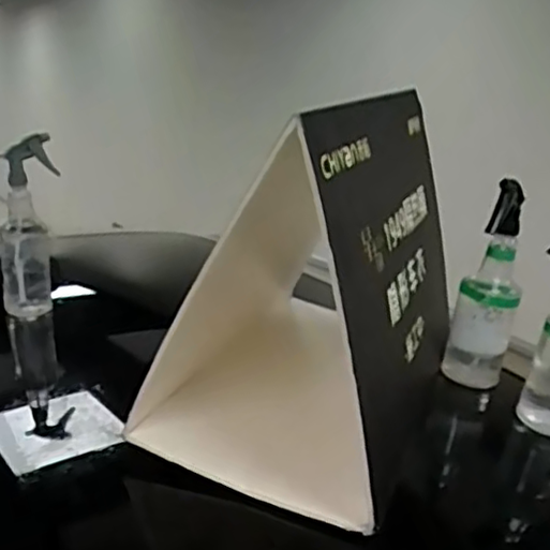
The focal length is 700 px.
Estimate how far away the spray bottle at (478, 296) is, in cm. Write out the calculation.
Endpoints: (519, 182), (464, 386)
Real size ≈ 32.2 cm
Size in pixels = √((519 - 464)² + (386 - 182)²) = 211 px
Depth = focal length · real size / size in pixels = 700 · 32.2 / 211 = 106.8 cm
